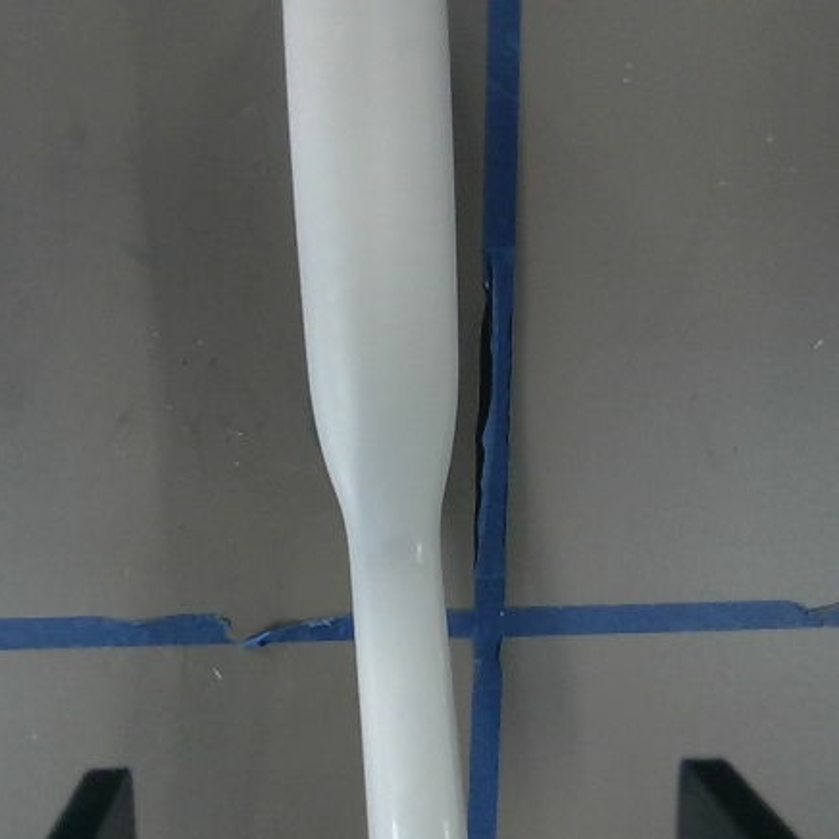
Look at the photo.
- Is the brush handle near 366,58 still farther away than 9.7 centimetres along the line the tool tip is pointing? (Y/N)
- N
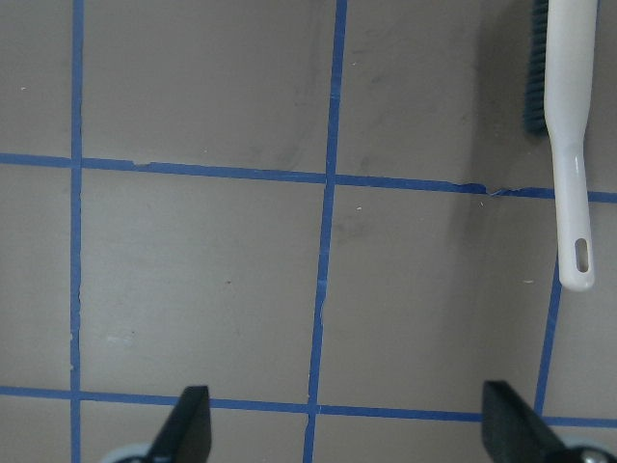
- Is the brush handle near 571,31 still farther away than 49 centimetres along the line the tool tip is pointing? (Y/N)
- N
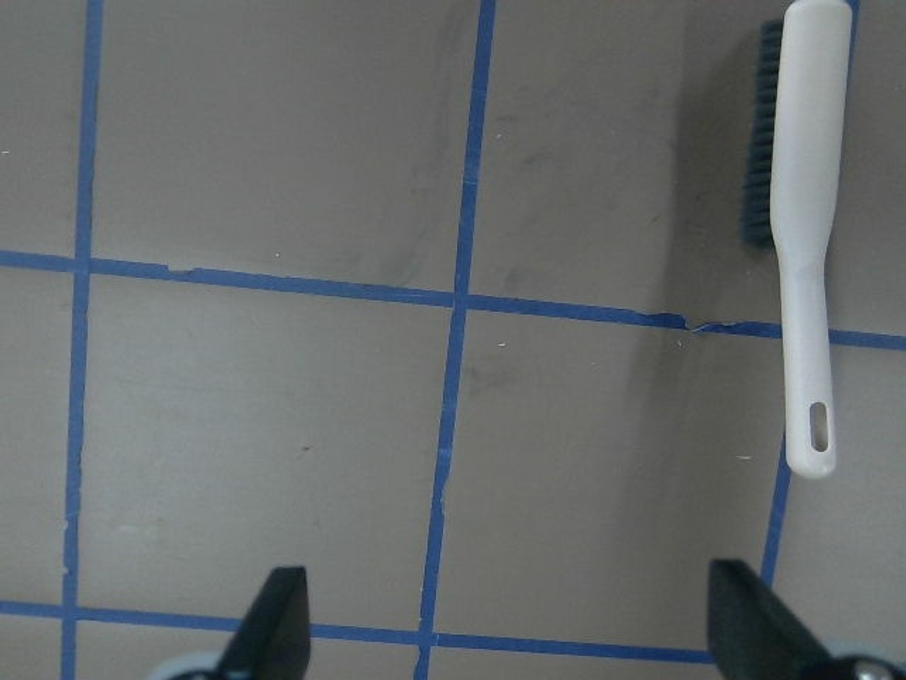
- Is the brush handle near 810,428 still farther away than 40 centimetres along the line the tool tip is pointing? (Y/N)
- N
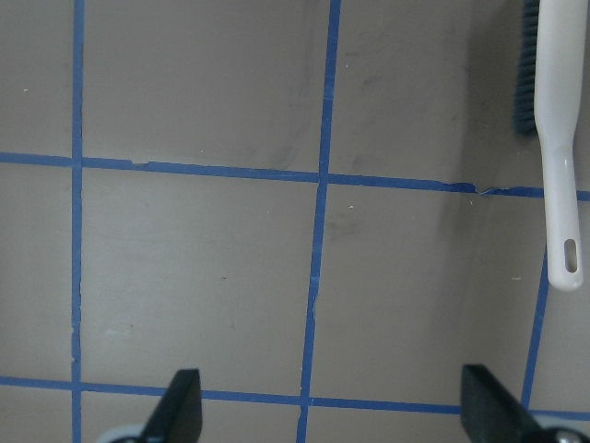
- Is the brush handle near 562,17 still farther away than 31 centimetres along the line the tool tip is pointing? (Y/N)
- N
